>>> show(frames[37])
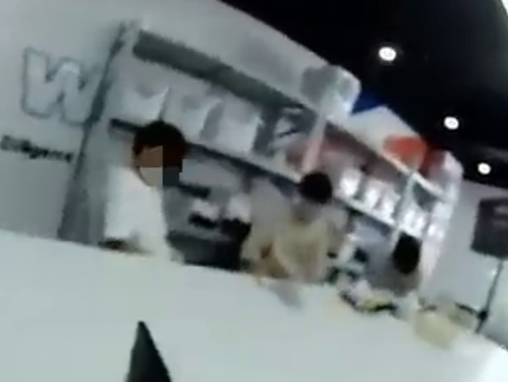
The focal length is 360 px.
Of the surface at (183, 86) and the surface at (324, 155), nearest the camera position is the surface at (183, 86).
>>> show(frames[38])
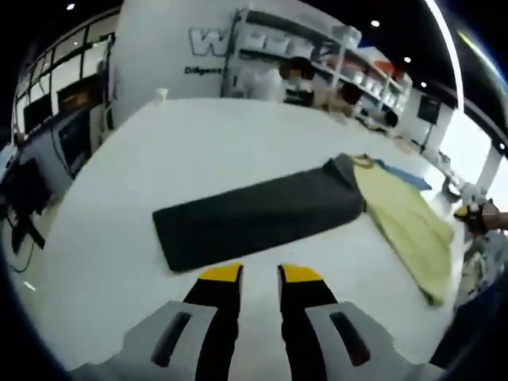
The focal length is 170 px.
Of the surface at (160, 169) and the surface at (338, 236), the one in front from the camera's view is the surface at (338, 236).
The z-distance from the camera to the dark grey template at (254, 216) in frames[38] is 22 centimetres.
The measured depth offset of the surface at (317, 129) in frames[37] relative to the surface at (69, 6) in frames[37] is 65 centimetres.
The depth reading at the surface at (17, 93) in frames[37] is 204 centimetres.
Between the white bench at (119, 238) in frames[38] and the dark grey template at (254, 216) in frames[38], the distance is 18 centimetres.
